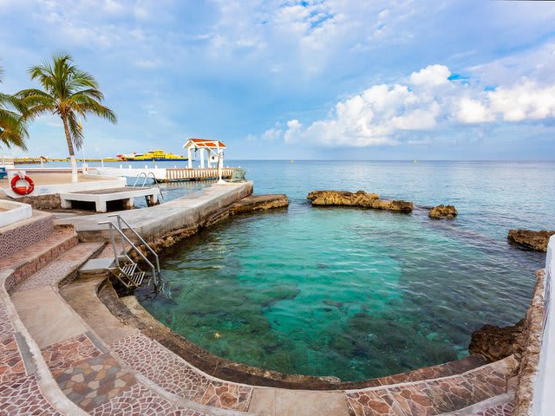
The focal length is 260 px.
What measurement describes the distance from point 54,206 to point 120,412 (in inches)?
564

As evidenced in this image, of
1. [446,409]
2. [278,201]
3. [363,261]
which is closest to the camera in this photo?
[446,409]

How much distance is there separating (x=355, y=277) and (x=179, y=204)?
10157 mm

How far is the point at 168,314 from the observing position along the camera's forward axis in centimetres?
634

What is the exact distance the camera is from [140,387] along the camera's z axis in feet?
9.58

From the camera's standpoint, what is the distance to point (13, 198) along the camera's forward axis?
40.7 ft

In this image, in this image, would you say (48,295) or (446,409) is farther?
(48,295)

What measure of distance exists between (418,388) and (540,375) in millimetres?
1604

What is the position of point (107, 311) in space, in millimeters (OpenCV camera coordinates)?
(-3181, 1950, 5007)

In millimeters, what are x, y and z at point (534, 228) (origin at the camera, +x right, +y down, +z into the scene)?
(16573, 1324, 16702)

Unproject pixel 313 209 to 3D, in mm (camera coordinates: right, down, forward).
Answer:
(3003, 123, 21842)

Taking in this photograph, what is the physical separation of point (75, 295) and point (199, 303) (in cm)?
266

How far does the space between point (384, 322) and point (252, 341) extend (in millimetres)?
3158

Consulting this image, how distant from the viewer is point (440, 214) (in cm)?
1855

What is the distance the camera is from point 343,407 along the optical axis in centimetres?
291

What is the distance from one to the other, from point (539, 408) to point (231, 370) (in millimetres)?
3267

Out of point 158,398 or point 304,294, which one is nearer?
point 158,398

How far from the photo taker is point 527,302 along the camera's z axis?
24.2ft

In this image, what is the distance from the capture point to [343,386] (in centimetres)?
359

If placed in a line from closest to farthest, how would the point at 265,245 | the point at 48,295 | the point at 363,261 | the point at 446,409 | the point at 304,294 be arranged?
the point at 446,409 → the point at 48,295 → the point at 304,294 → the point at 363,261 → the point at 265,245

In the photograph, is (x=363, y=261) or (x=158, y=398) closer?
(x=158, y=398)

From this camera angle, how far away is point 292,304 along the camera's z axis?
23.2 feet

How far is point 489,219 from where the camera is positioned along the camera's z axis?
18.5 meters
